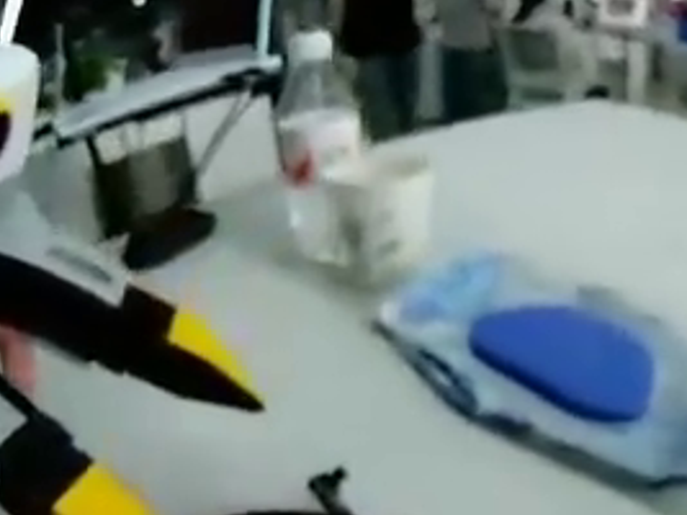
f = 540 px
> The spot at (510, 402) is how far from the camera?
The spot at (510, 402) has a depth from the camera of 24.7 centimetres.
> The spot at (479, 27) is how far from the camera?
The spot at (479, 27) has a depth from the camera of 309.4 centimetres.
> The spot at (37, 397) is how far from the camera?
The spot at (37, 397) has a depth from the camera of 32.1 centimetres.
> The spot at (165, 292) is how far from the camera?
The spot at (165, 292) has a depth from the camera of 43.0 centimetres.
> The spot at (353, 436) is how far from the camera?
The spot at (353, 436) has a depth from the camera of 25.0 centimetres.
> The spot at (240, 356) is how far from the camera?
The spot at (240, 356) has a depth from the camera of 32.8 centimetres.
